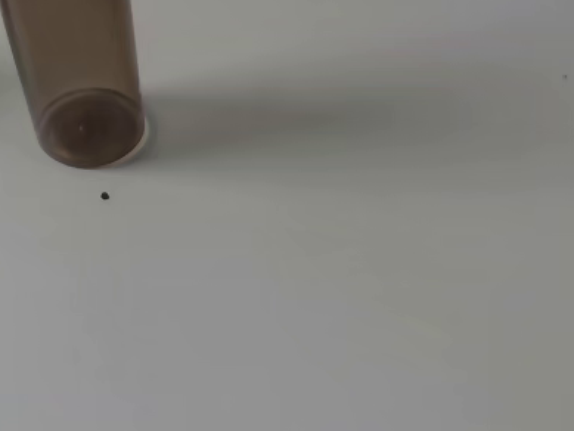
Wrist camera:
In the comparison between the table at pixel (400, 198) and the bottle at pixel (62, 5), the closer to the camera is the bottle.
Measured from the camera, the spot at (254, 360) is 0.427 m away.
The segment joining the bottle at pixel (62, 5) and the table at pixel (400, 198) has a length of 0.208 m.
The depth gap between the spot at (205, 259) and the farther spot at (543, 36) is 0.132 m.
